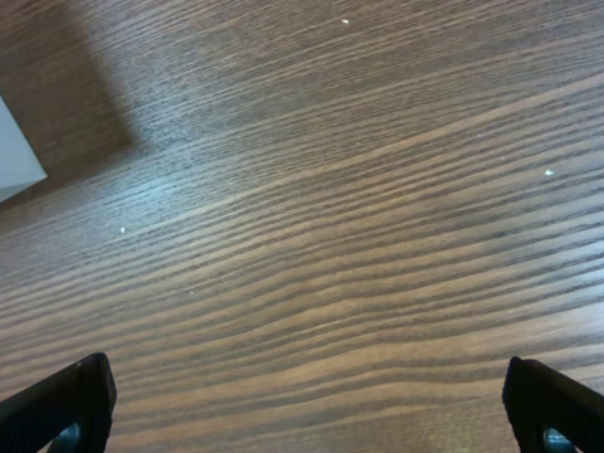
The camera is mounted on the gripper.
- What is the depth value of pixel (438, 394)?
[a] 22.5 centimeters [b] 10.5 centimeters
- a
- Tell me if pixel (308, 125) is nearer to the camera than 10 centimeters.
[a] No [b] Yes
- a
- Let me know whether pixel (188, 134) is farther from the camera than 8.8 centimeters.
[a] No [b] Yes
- b
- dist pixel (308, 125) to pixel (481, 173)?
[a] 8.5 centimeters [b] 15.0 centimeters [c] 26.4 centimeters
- a
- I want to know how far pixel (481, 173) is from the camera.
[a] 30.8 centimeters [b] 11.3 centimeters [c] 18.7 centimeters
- c
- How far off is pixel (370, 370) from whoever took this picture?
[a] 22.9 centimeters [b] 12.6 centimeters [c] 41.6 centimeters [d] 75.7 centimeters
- a
